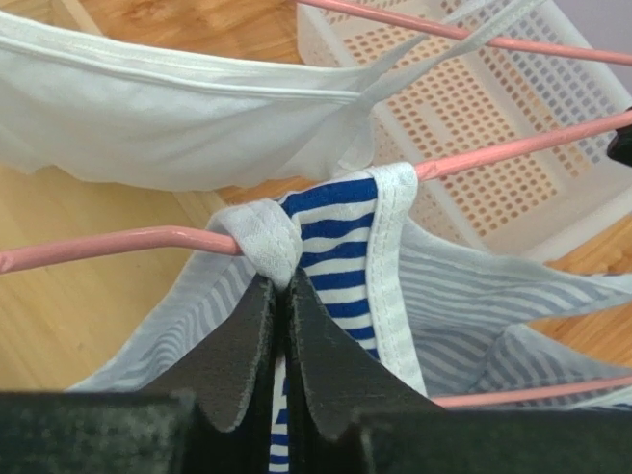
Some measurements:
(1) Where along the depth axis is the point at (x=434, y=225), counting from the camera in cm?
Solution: 55.0 centimetres
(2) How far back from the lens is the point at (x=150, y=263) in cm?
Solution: 50.5 centimetres
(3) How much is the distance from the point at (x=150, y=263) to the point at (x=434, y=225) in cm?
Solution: 24.3 centimetres
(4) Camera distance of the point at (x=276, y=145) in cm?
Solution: 30.8 centimetres
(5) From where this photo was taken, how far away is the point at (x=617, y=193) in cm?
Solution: 58.8 centimetres
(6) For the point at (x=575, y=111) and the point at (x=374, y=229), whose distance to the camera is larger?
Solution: the point at (x=575, y=111)
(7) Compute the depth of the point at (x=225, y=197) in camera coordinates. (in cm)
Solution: 55.0 centimetres
